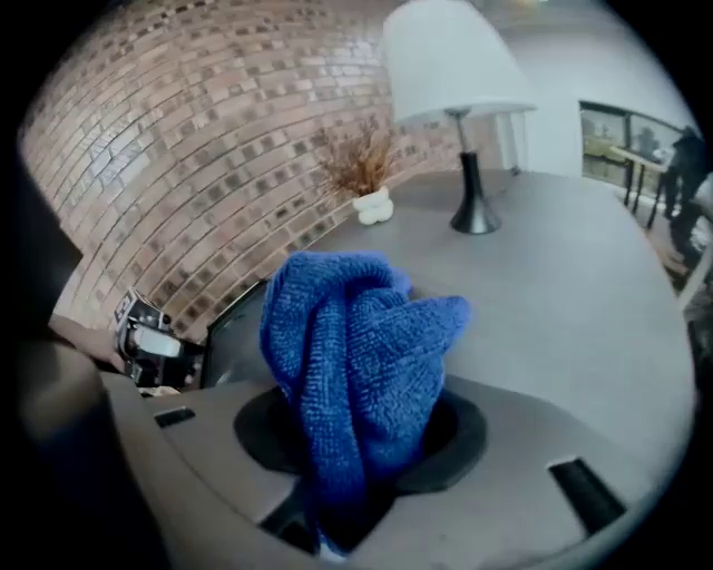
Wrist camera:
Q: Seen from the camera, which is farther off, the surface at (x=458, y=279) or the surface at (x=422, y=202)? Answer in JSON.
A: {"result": "surface at (x=422, y=202)"}
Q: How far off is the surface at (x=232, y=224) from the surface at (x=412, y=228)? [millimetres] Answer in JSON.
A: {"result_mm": 550}
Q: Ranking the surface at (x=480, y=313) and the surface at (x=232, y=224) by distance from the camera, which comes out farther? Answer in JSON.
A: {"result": "surface at (x=232, y=224)"}
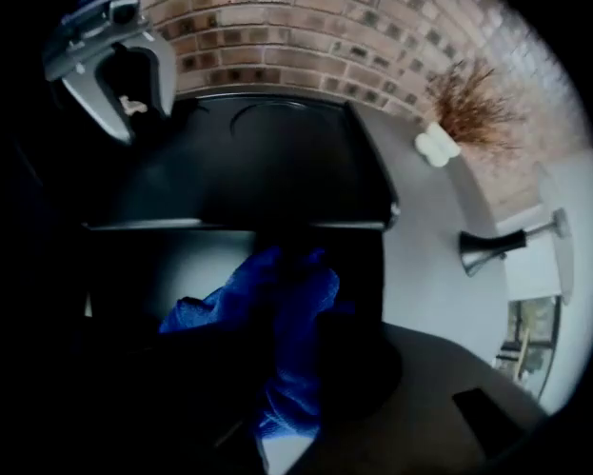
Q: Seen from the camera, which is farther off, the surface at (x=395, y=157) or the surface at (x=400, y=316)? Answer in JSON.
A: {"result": "surface at (x=395, y=157)"}
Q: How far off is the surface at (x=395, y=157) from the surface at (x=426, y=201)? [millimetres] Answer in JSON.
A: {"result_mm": 136}
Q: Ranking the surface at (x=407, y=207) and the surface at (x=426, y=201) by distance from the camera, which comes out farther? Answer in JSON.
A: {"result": "surface at (x=426, y=201)"}
